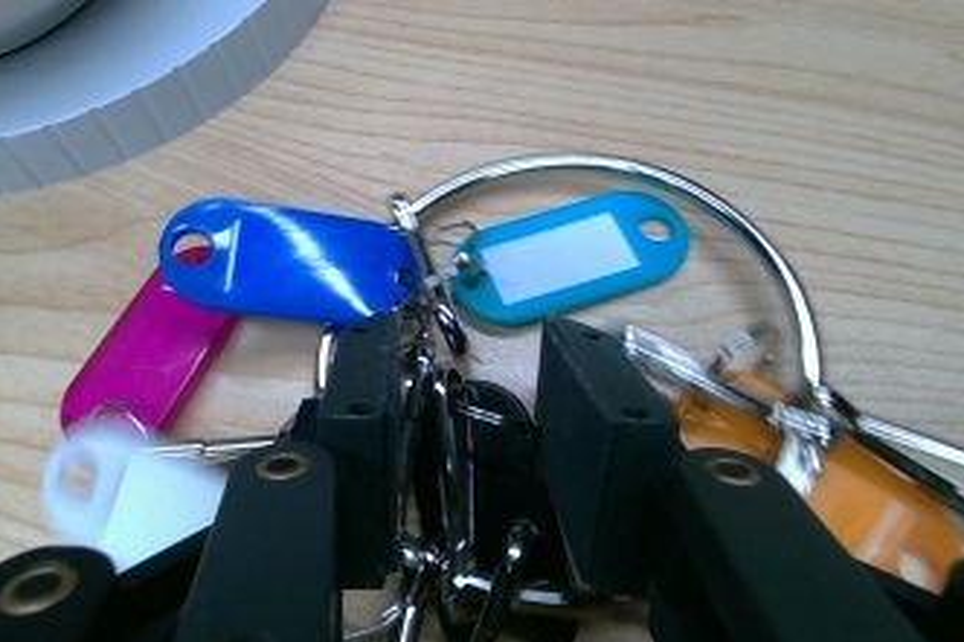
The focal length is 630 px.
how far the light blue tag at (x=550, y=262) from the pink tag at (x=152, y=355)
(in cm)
7.9
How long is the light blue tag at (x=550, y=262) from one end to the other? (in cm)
4.8
